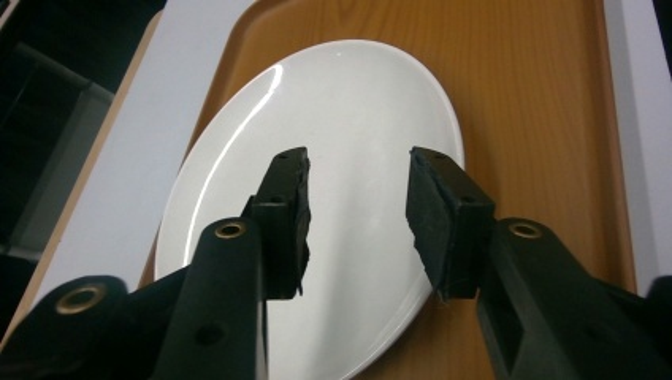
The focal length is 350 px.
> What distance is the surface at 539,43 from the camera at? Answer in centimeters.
That's 16.3 cm.
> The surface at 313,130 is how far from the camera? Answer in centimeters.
Approximately 21.8 cm.
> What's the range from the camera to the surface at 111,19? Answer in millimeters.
I'd estimate 1495 mm.
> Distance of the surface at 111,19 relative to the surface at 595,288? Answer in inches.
About 75.8 in.
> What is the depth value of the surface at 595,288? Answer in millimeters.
The depth is 60 mm.
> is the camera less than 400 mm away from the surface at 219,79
Yes
